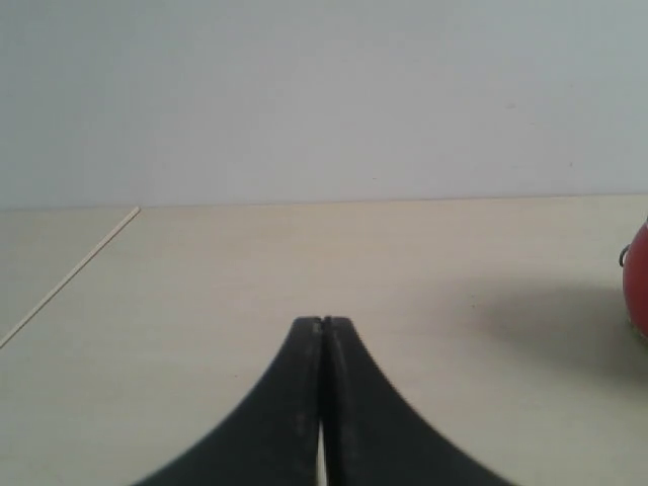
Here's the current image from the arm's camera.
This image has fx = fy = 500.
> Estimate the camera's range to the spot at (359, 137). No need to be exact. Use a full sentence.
The camera sees the spot at (359, 137) at a depth of 64 cm.
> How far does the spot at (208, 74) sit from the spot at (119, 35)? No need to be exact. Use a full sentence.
A straight line from the spot at (119, 35) to the spot at (208, 74) would be 11 cm long.
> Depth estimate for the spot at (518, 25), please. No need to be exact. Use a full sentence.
The estimated depth of the spot at (518, 25) from the camera is 56 cm.
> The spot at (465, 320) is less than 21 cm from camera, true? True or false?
false
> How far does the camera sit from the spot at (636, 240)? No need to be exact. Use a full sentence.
The spot at (636, 240) is at a depth of 37 cm.
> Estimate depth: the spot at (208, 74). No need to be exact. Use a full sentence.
From the look of it, the spot at (208, 74) is 62 cm from the camera.
